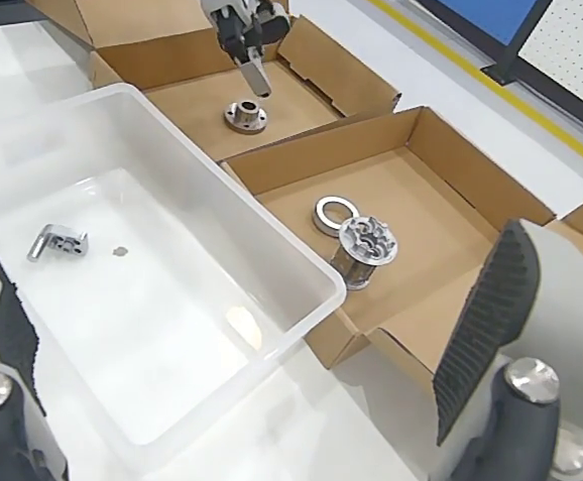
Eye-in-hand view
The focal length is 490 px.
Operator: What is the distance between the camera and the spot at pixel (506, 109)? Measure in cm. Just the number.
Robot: 192
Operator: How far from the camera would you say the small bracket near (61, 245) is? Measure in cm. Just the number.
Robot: 42
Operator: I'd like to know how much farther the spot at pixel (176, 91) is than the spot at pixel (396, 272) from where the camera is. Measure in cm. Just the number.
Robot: 10
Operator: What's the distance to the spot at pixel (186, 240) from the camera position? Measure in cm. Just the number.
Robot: 46
